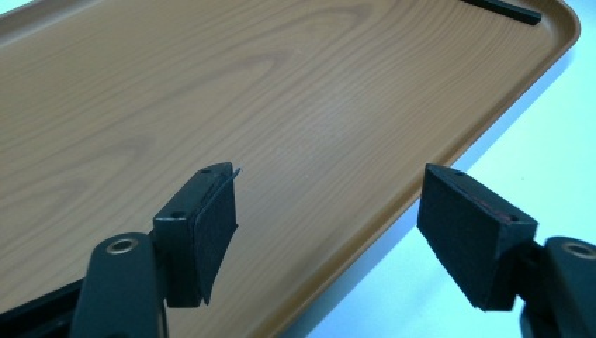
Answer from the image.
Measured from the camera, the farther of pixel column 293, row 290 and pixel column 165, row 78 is pixel column 165, row 78.
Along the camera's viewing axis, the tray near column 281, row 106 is 18.2 centimeters out.
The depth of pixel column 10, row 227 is 14.9 centimeters.
